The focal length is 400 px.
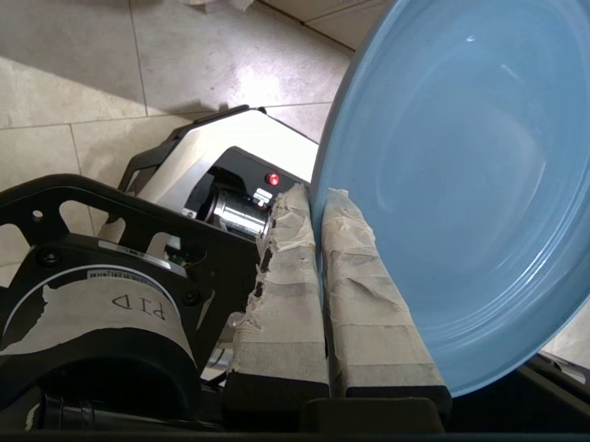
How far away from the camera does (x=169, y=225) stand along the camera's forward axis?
237 millimetres

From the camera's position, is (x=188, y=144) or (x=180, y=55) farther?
(x=180, y=55)

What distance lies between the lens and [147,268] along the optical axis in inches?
8.82

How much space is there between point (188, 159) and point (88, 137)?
1.038 feet

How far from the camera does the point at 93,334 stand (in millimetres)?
152

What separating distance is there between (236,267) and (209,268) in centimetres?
2.1

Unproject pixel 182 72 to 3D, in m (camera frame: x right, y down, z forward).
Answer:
(-0.283, -0.374, 0.989)

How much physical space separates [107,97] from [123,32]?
0.502ft

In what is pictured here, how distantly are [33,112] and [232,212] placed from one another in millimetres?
509

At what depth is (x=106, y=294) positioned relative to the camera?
179 millimetres

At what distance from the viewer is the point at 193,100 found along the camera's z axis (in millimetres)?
1020

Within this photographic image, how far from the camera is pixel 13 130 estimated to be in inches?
34.82

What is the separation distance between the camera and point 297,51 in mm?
1087

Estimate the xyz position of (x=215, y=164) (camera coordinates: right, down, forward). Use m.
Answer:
(-0.172, -0.121, 0.852)

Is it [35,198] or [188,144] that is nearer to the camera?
[35,198]

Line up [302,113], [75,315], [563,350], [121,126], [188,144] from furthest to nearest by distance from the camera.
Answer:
[563,350] → [302,113] → [121,126] → [188,144] → [75,315]

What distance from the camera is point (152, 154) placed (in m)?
0.813

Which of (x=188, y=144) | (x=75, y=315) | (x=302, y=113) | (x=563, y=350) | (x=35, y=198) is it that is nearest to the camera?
(x=75, y=315)

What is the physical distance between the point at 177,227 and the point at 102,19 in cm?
88.0

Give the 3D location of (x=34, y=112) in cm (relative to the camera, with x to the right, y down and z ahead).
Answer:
(-60.1, -25.0, 89.1)

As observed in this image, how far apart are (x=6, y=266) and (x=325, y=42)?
40.41 inches

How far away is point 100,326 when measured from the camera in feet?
0.506

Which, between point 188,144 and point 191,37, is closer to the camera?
point 188,144
